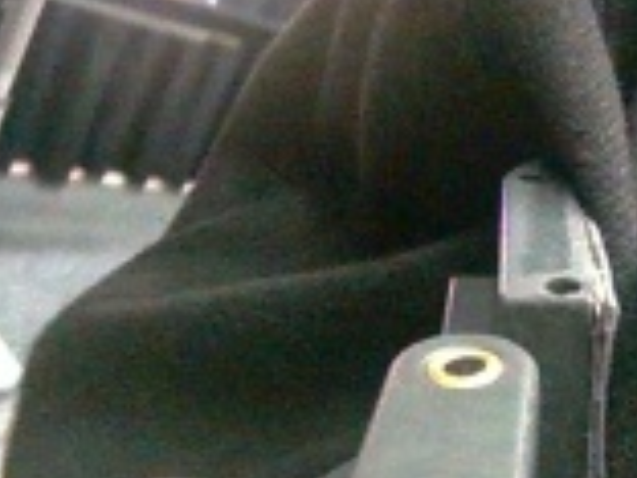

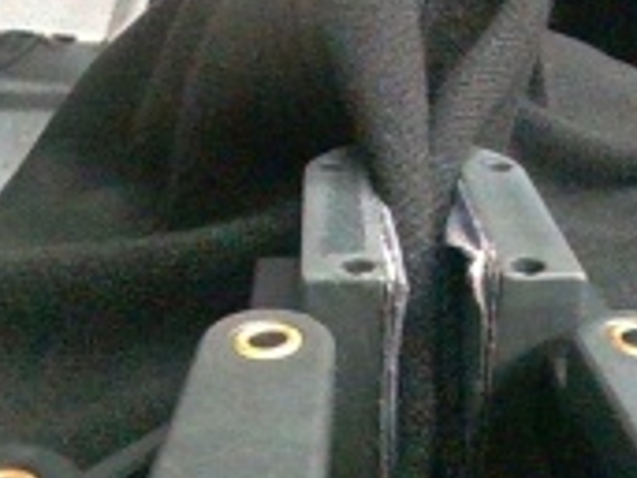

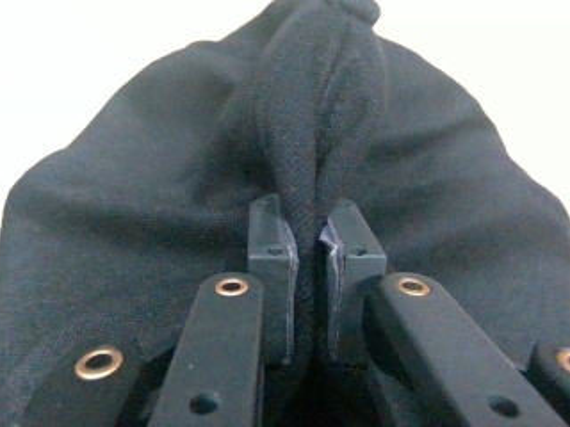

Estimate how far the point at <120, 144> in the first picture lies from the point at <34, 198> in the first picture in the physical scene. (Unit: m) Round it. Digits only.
0.3

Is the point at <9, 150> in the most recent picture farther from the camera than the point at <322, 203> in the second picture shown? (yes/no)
yes

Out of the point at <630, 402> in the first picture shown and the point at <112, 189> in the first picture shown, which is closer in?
point at <630, 402> in the first picture shown

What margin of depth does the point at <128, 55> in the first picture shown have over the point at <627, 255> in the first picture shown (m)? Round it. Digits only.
2.3

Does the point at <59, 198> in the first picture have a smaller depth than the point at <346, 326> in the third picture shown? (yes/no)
no

